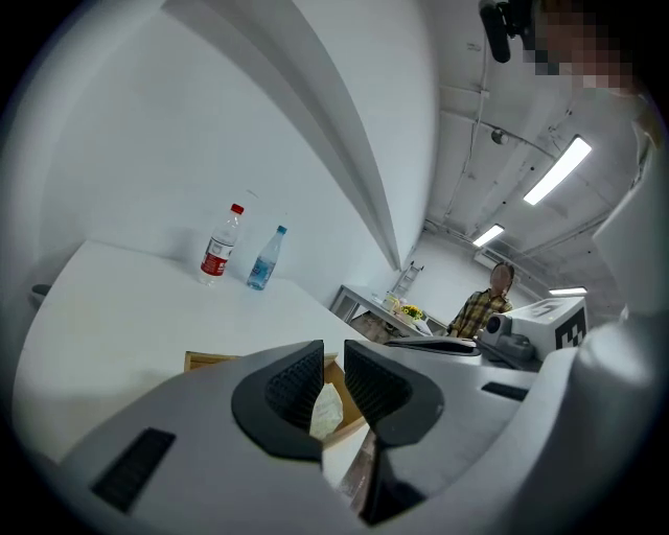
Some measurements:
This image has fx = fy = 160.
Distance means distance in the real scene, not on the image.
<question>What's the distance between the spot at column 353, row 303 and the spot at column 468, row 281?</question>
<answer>About 397.8 cm</answer>
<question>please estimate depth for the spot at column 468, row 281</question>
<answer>About 377.7 cm</answer>
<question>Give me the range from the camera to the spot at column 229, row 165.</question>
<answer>About 36.0 cm</answer>
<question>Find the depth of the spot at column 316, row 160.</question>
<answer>About 58.6 cm</answer>
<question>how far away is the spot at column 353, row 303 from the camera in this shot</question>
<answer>About 221.2 cm</answer>
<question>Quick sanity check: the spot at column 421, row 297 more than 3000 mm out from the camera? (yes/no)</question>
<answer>Yes</answer>
